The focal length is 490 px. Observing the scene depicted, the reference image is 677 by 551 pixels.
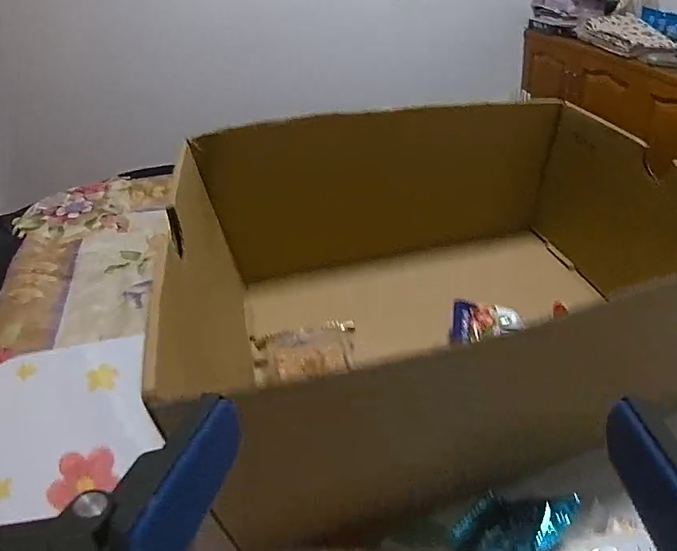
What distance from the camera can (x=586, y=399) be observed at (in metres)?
0.190

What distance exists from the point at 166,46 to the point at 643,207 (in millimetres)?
1858

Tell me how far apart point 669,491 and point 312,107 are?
205.2 centimetres

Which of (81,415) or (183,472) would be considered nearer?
(183,472)

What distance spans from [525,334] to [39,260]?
0.988m

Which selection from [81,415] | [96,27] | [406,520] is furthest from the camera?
[96,27]

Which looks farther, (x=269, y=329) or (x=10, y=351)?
(x=10, y=351)

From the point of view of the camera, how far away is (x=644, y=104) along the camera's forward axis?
1375 millimetres

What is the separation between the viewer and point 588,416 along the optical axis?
0.663 ft

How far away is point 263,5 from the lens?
1689mm

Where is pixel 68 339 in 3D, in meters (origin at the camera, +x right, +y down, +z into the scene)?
(-0.429, 0.100, 0.688)

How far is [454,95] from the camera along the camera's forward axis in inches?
82.01

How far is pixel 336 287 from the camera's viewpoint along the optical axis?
1.228 feet

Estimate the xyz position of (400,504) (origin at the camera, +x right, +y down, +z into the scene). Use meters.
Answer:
(0.025, 0.102, 0.202)

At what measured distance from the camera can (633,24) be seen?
147.8 cm

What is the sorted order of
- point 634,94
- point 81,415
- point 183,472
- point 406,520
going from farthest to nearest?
point 634,94, point 81,415, point 406,520, point 183,472

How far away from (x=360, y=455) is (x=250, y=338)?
17.9 centimetres

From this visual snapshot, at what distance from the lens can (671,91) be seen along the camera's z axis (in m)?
1.234

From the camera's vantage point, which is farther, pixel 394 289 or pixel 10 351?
pixel 10 351

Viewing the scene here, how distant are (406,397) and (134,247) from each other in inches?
36.98

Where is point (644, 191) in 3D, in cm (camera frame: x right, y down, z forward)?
(20.6, -5.8, 28.5)

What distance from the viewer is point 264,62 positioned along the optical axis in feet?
5.989

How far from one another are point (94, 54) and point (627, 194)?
1.940 m
